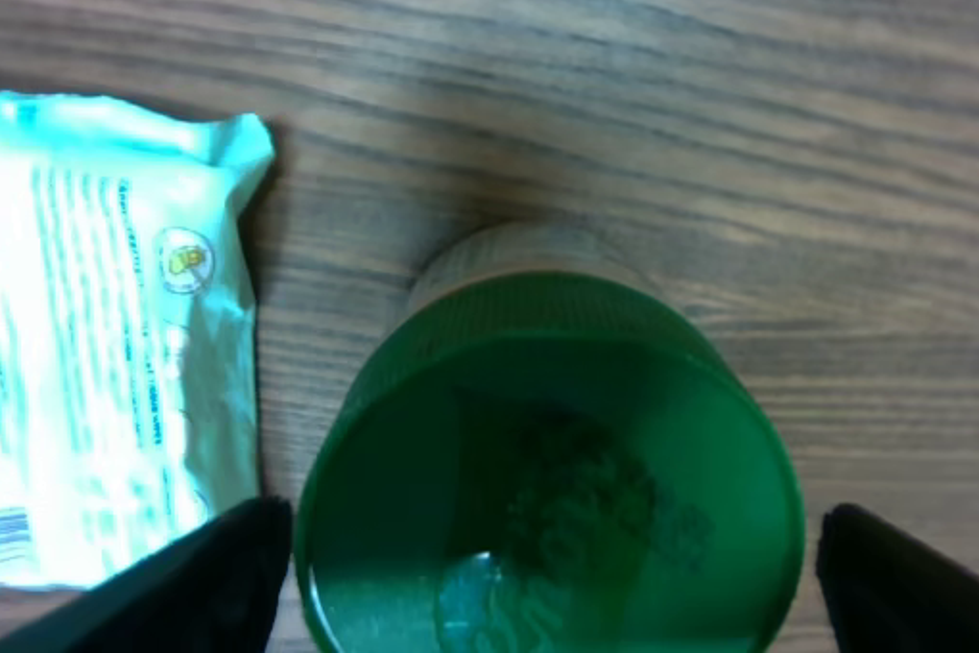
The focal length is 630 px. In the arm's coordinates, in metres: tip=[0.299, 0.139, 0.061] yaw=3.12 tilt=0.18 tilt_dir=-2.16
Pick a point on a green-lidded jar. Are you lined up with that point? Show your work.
Green-lidded jar: pixel (551, 507)
Going straight down, the gripper lands at: (555, 533)
Error right in the picture: about -0.002 m
Error up in the picture: about 0.014 m
Picture right, in the arm's axes = (cos(yaw), sin(yaw)) = (cos(3.12), sin(3.12)) = (-1.000, 0.022)
Picture up, in the arm's axes = (-sin(yaw), cos(yaw)) = (-0.022, -1.000)
Move = error right * picture right + error up * picture up = -0.002 * (-1.000, 0.022) + 0.014 * (-0.022, -1.000) = (0.002, -0.014) m
Target = tip + move = (0.299, 0.139) + (0.002, -0.014) = (0.301, 0.125) m
Distance to move = sqrt(0.002^2 + (-0.014)^2) = 0.014 m
Lined up (within 0.02 m)? 0.014 < 0.02, so yes
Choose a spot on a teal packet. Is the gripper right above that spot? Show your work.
Teal packet: pixel (104, 435)
Going straight down, the gripper lands at: (555, 533)
Error right in the picture: about -0.093 m
Error up in the picture: about -0.003 m
Picture right, in the arm's axes = (cos(yaw), sin(yaw)) = (cos(3.12), sin(3.12)) = (-1.000, 0.022)
Picture up, in the arm's axes = (-sin(yaw), cos(yaw)) = (-0.022, -1.000)
Move = error right * picture right + error up * picture up = -0.093 * (-1.000, 0.022) + (-0.003) * (-0.022, -1.000) = (0.093, 0.001) m
Target = tip + move = (0.299, 0.139) + (0.093, 0.001) = (0.392, 0.140) m
Distance to move = sqrt(0.093^2 + 0.001^2) = 0.093 m
Lined up (within 0.02 m)? 0.093 >= 0.02, so no
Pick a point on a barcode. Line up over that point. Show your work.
Barcode: pixel (0, 527)
Going straight down, the gripper lands at: (555, 533)
Error right in the picture: about -0.120 m
Error up in the picture: about -0.027 m
Picture right, in the arm's axes = (cos(yaw), sin(yaw)) = (cos(3.12), sin(3.12)) = (-1.000, 0.022)
Picture up, in the arm's axes = (-sin(yaw), cos(yaw)) = (-0.022, -1.000)
Move = error right * picture right + error up * picture up = -0.120 * (-1.000, 0.022) + (-0.027) * (-0.022, -1.000) = (0.121, 0.024) m
Target = tip + move = (0.299, 0.139) + (0.121, 0.024) = (0.420, 0.163) m
Distance to move = sqrt(0.121^2 + 0.024^2) = 0.123 m
Lined up already (within 0.02 m)? 0.123 >= 0.02, so no
